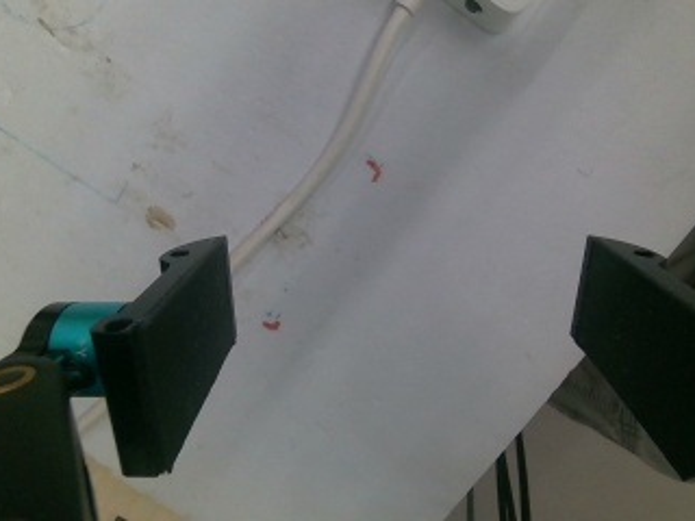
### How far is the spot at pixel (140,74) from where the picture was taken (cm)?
23.2 cm

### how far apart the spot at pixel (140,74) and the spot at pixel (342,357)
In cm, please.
17.4 cm

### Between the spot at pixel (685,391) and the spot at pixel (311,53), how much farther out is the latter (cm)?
15.1 cm

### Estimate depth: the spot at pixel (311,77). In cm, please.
22.7 cm

